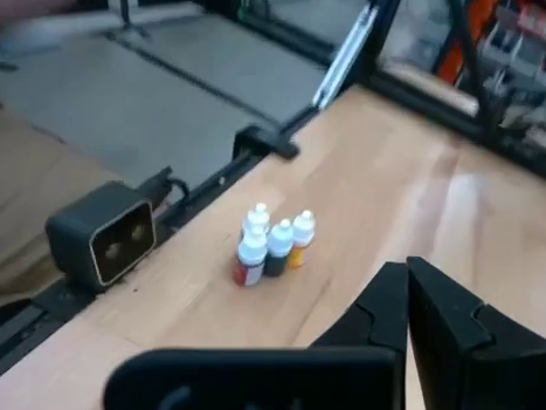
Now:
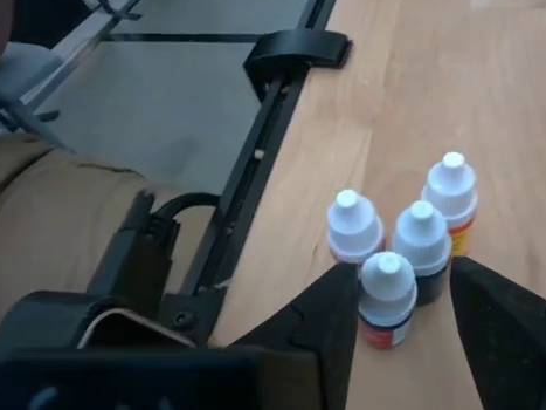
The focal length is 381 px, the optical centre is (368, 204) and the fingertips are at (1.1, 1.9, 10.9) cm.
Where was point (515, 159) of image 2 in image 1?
[345, 240]
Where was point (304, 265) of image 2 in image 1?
[218, 241]
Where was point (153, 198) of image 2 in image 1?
[172, 173]
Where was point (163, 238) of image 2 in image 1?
[165, 192]
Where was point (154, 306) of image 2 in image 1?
[148, 216]
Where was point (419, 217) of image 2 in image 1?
[283, 226]
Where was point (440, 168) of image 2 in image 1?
[300, 216]
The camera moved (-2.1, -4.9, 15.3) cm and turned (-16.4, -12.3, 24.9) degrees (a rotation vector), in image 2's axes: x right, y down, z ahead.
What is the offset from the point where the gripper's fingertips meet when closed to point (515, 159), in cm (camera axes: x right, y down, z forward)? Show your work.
Same point in image 1: (345, 240)
Lens distortion: small
With the camera's turn undone = (345, 240) rotated by (16.4, 12.3, -24.9) degrees = (419, 121)
Disparity in x = 419 - 515 = -96 px
Pixels from centre = 419 - 368 = 51 px
Depth = (focal length * move right - pixels from centre * move ahead) / disparity = (381 * (-2.1) - 51 * 15.3) / (-96) = (-800.1 - 780.3) / (-96) = -1580.4 / (-96) = 16.5 cm
Right of the camera = (x - centre x) * depth / focal length = (515 - 368) * 16.5 / 381 = 6.4 cm
Down from the camera = (y - centre y) * depth / focal length = (159 - 204) * 16.5 / 381 = -1.9 cm
From the fingertips = (right, down, depth) - fingertips = (6.4, -1.9, 16.5) - (1.1, 1.9, 10.9) = (5.3, -3.8, 5.6) cm
Would closing now pinch that exact spot? no
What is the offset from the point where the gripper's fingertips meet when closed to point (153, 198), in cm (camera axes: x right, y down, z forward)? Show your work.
Same point in image 1: (172, 173)
Lens distortion: small
With the camera's turn undone = (172, 173) rotated by (16.4, 12.3, -24.9) degrees = (242, 135)
Disparity in x = 242 - 153 = 89 px
Pixels from centre = 242 - 368 = -126 px
Depth = (focal length * move right - pixels from centre * move ahead) / disparity = (381 * (-2.1) - (-126) * 15.3) / 89 = (-800.1 - (-1927.8)) / 89 = 1127.7 / 89 = 12.7 cm
Right of the camera = (x - centre x) * depth / focal length = (153 - 368) * 12.7 / 381 = -7.2 cm
Down from the camera = (y - centre y) * depth / focal length = (198 - 204) * 12.7 / 381 = -0.2 cm
From the fingertips = (right, down, depth) - fingertips = (-7.2, -0.2, 12.7) - (1.1, 1.9, 10.9) = (-8.3, -2.1, 1.8) cm
Would closing now pinch that exact spot? no
